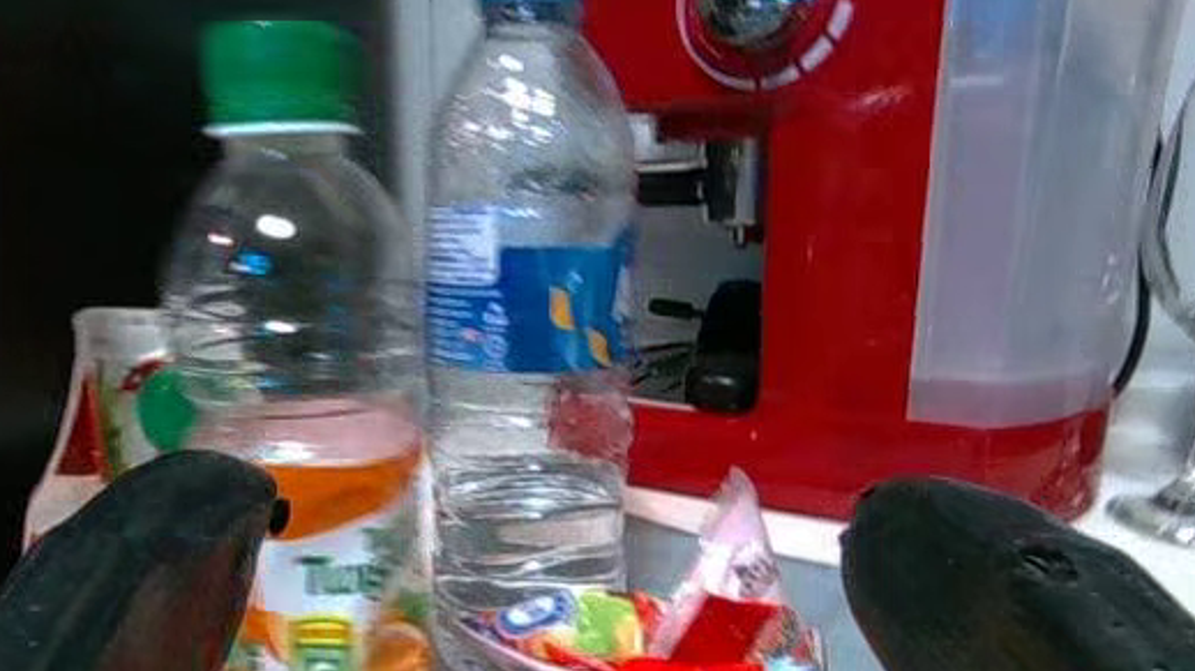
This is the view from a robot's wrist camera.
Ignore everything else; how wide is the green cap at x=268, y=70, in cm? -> 2.0 centimeters.
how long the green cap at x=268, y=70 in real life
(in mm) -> 34 millimeters.
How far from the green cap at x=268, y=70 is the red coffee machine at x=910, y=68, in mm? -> 287 millimeters.
